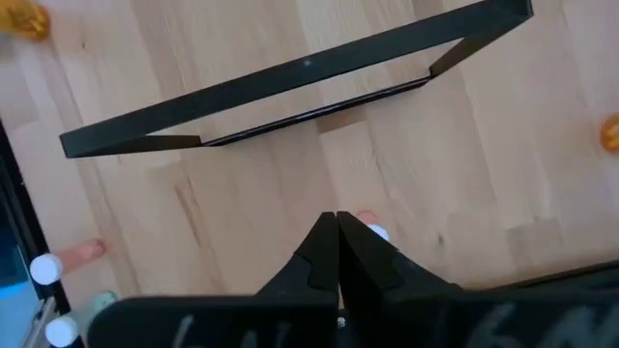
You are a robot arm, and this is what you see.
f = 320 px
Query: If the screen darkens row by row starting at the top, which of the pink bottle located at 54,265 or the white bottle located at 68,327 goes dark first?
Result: the pink bottle
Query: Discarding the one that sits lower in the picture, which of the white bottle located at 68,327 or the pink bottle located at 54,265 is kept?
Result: the pink bottle
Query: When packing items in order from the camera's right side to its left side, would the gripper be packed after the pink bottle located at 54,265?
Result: no
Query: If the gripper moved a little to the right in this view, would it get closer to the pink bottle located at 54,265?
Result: no
